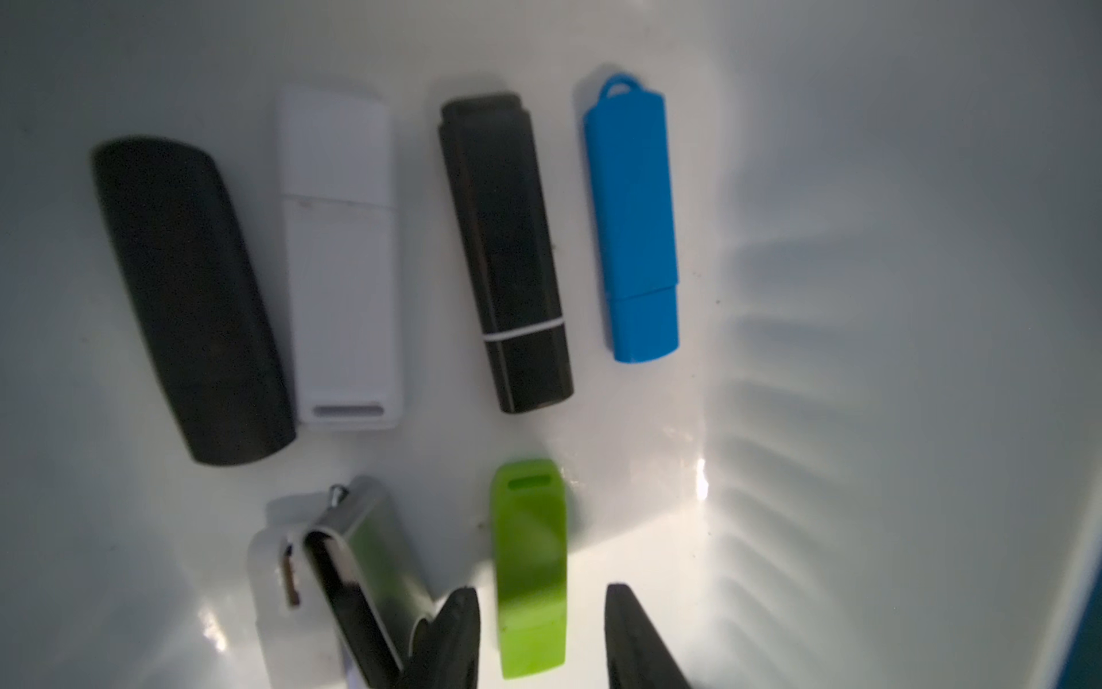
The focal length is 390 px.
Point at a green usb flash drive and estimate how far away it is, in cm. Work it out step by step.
Pixel: (530, 538)
Endpoints: (495, 570), (567, 566)
Apparent size = √((567 − 495)² + (570 − 566)²) = 72 px
Real size ≈ 1.8 cm
Depth = focal length × real size / apparent size = 390 × 1.8 / 72 = 9.8 cm
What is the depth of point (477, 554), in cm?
10.3
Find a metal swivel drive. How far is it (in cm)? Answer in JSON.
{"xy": [357, 566], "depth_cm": 8.0}
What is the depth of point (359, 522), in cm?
8.3
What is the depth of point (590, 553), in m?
0.112
